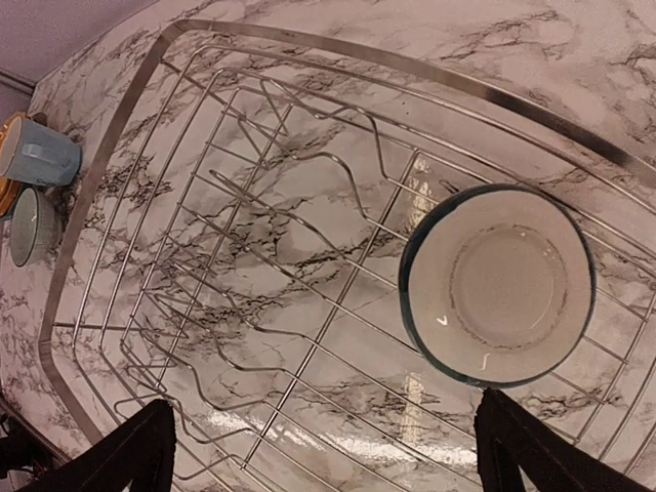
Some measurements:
**Question:** pointing at the light blue mug: required horizontal and vertical move
**Answer:** Left: 33.3 cm, up: 4.1 cm.

**Question:** How far forward of the tool tip is the light blue mug, along the tool axis?
**Answer:** 27.3 cm.

